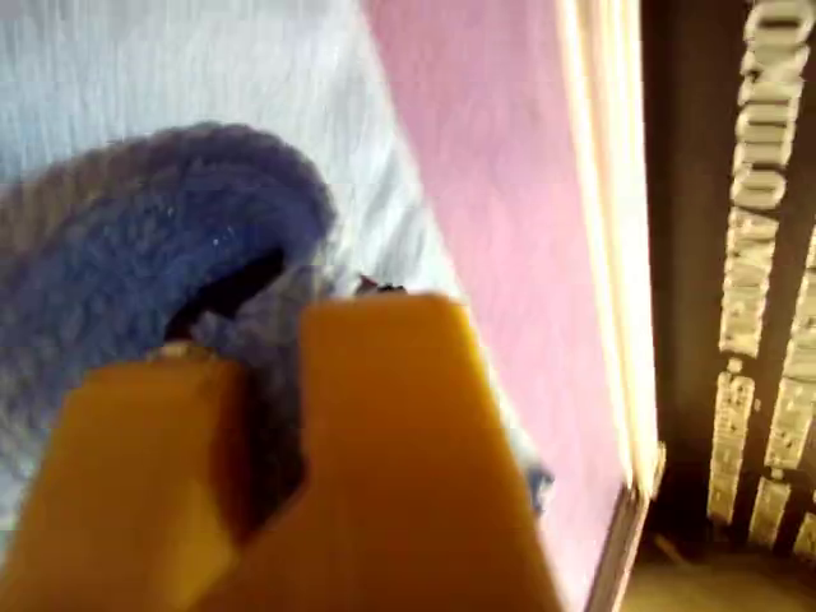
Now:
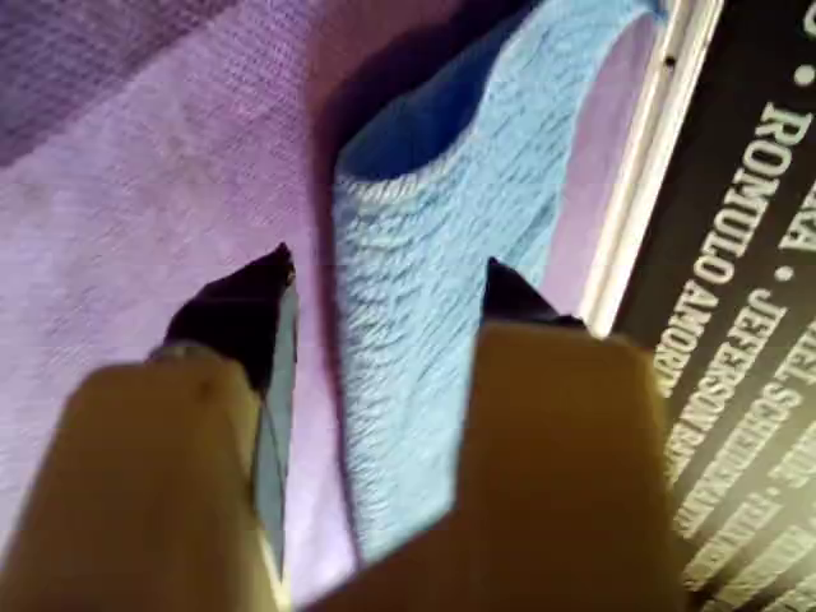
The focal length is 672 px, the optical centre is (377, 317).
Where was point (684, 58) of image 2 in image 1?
out of view
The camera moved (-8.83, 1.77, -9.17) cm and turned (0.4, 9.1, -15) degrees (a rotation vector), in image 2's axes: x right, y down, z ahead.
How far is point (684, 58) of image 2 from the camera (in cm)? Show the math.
Same point in image 1: out of view, so can't triangulate
Estimated depth ~ 34.7 cm
